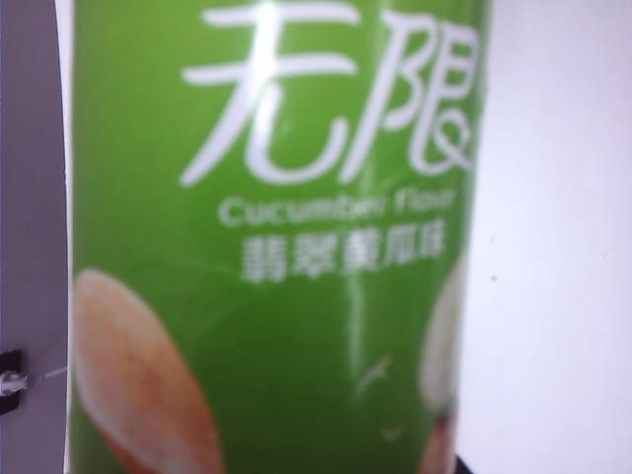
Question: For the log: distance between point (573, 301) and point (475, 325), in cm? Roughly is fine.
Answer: 6 centimetres

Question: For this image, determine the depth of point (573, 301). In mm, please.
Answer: 256 millimetres

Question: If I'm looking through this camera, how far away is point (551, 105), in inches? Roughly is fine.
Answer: 10 inches

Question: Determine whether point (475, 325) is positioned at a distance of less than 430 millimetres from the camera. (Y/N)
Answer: Y

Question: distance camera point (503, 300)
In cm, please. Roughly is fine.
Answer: 26 centimetres

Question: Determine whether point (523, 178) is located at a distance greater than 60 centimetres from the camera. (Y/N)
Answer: N

